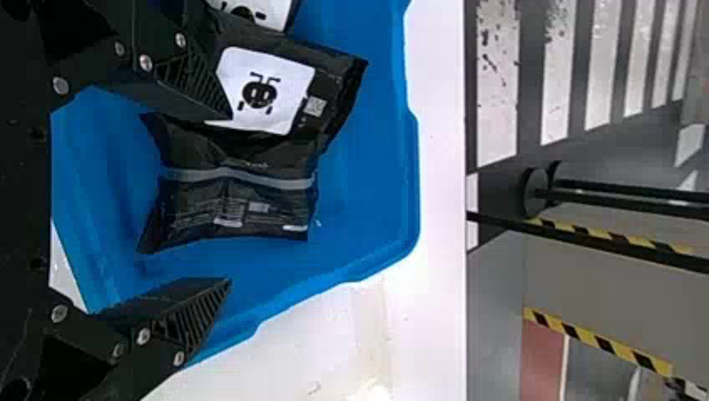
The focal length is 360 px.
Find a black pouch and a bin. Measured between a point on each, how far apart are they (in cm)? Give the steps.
Black pouch: pixel (238, 181), depth ~ 24.2 cm
Bin: pixel (107, 167), depth ~ 22.3 cm
Gap across the image ~ 7.6 cm
Depth gap = 24.2 - 22.3 = 1.9 cm
Total distance = sqrt(gap across the image**2 + depth gap**2) = sqrt(7.6**2 + 1.9**2) = 7.8 cm
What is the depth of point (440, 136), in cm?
43.4
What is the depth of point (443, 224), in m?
0.47
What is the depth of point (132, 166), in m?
0.24
